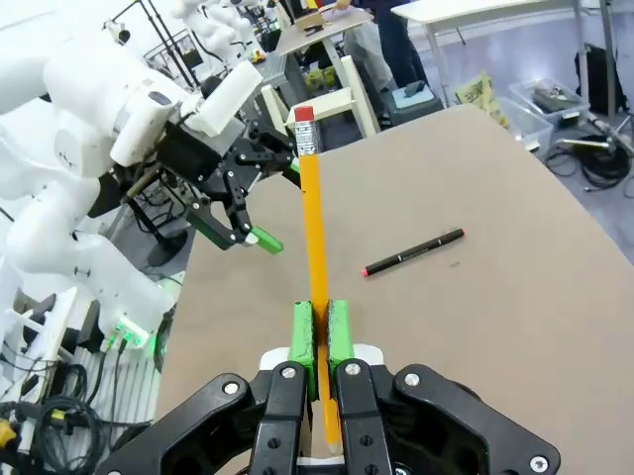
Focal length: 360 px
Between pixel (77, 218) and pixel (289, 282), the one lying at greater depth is pixel (77, 218).
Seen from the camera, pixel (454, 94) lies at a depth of 1752 mm.
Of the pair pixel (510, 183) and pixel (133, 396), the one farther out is pixel (133, 396).
